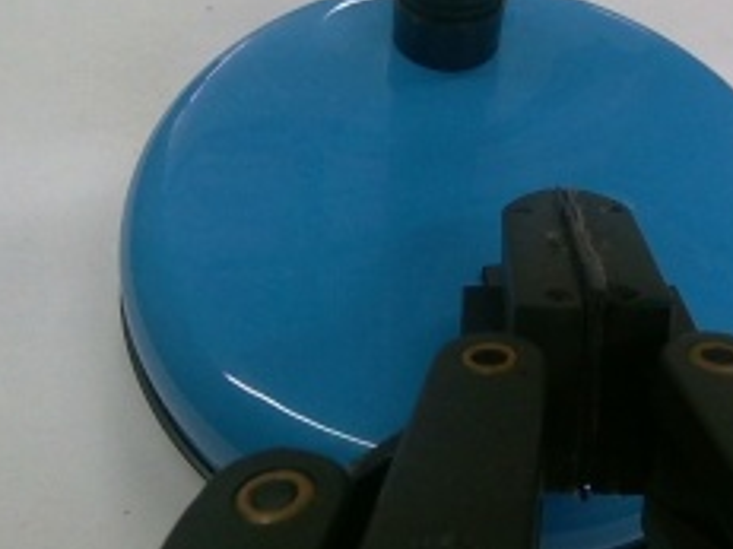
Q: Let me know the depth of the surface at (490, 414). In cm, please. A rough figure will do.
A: 6 cm
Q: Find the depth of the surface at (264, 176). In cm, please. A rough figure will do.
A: 13 cm
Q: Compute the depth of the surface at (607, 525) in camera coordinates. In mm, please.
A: 89 mm
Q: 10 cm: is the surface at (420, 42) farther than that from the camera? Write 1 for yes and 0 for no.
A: 1
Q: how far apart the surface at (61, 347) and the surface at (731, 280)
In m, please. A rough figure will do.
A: 0.13 m
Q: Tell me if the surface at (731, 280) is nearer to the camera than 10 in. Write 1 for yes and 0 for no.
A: 1
